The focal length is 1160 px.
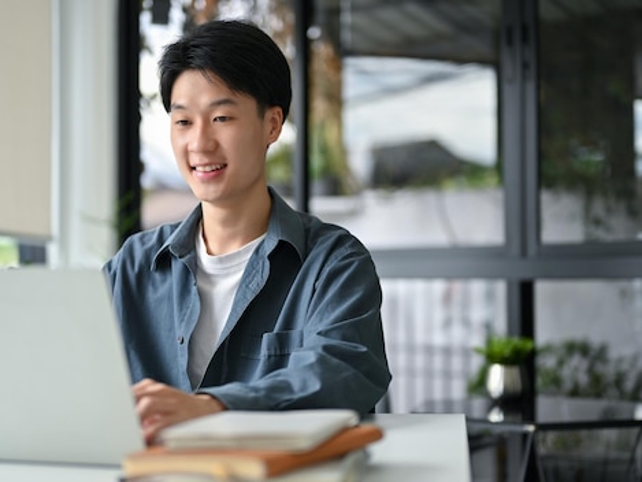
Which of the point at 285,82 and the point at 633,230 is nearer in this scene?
the point at 285,82

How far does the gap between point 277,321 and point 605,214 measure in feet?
7.49

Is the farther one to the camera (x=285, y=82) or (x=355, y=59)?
(x=355, y=59)

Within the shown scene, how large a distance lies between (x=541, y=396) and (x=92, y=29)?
230 cm

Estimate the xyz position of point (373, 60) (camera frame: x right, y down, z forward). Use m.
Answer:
(0.21, -0.73, 4.70)

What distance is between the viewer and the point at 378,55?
4681 millimetres

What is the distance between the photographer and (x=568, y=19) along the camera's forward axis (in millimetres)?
3935

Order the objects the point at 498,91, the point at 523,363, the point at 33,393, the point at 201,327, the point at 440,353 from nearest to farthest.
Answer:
1. the point at 33,393
2. the point at 201,327
3. the point at 523,363
4. the point at 498,91
5. the point at 440,353

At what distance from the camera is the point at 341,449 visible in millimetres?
1156

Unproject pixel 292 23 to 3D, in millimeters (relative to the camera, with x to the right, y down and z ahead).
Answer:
(-119, -898, 4784)

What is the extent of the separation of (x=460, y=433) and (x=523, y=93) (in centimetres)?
269

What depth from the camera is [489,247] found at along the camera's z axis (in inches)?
162

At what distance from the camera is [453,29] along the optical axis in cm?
436

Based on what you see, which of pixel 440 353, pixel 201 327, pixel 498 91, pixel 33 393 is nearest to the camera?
pixel 33 393

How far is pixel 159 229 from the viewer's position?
201 cm

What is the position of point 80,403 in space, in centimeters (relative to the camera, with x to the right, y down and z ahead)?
(-26, 18, 124)

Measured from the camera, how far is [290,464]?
1.08 meters

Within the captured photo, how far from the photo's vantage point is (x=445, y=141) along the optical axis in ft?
15.3

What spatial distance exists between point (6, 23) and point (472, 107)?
175 cm

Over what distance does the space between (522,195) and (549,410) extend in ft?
3.26

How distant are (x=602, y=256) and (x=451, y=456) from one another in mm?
2578

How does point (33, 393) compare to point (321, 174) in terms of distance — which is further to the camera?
point (321, 174)

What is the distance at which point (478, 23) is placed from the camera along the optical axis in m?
4.25
